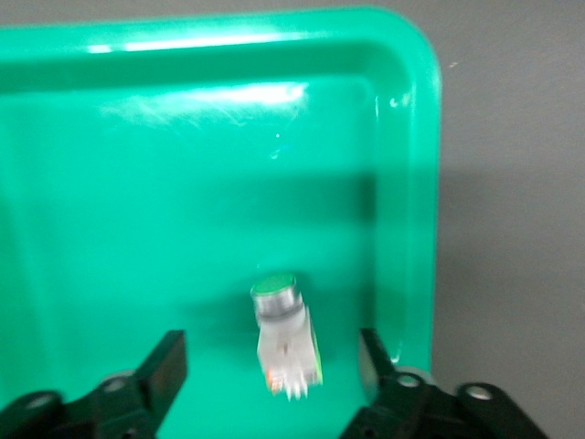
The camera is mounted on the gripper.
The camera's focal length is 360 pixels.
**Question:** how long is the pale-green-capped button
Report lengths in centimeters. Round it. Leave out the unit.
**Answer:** 7

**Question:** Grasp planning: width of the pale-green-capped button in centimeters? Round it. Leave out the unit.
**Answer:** 3

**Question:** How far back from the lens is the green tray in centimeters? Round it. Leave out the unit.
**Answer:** 20

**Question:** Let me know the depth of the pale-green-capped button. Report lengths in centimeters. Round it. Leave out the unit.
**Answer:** 19

